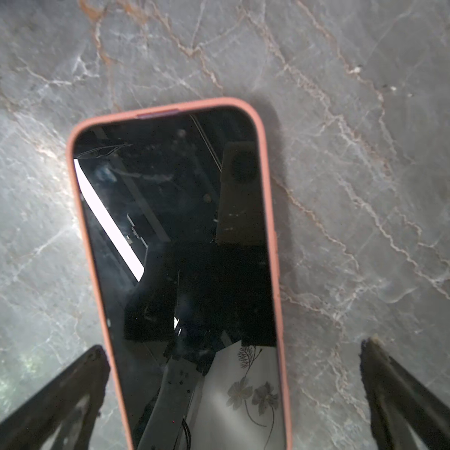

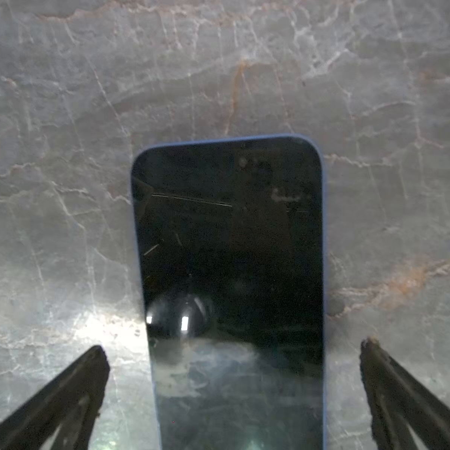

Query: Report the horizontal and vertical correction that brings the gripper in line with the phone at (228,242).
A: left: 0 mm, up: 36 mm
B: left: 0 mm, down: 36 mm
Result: A
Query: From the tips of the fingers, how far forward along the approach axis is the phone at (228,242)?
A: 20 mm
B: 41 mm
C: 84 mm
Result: A
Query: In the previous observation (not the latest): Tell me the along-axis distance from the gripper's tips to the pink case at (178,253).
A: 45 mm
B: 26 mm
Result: B
